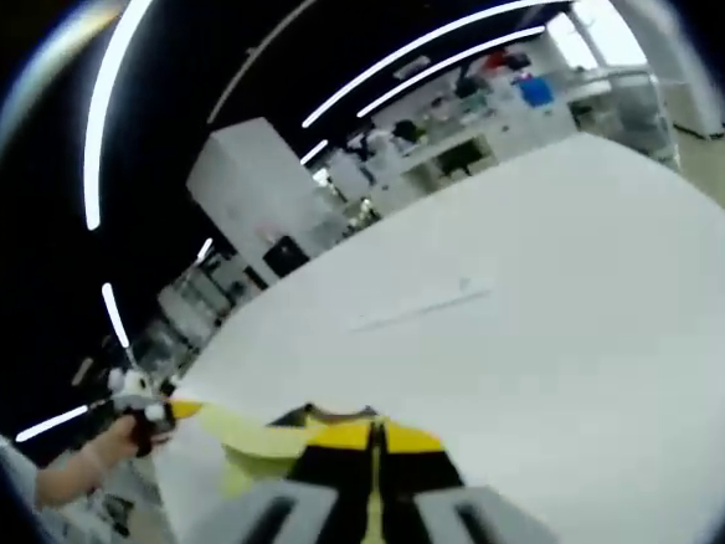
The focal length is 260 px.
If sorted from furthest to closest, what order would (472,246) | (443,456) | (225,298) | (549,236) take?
1. (225,298)
2. (472,246)
3. (549,236)
4. (443,456)

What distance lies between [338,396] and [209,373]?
0.917 metres

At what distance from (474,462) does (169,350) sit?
6.310 m

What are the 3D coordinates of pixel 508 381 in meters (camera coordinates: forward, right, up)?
(0.200, 0.137, -0.100)

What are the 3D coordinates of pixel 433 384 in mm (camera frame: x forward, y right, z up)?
(258, 78, -122)

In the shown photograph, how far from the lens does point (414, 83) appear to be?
16.587 ft

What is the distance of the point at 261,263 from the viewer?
3.176 meters

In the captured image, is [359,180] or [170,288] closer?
[359,180]

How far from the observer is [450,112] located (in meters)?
4.895

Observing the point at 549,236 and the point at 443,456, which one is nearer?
the point at 443,456

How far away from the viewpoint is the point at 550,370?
0.177 meters

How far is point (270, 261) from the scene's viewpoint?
9.192ft

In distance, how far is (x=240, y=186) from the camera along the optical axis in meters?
2.665

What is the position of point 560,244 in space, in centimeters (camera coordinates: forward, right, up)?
(28.9, 27.7, 4.7)

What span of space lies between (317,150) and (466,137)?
449.4 cm

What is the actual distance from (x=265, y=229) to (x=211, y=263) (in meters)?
3.676

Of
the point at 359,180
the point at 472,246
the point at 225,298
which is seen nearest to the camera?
the point at 472,246

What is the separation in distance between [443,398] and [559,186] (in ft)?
1.549

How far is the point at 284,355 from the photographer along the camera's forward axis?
0.573m

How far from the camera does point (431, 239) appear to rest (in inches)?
22.91

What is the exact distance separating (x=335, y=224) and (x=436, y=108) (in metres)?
4.168

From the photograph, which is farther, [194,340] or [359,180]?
[194,340]

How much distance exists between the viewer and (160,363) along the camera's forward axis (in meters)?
4.137
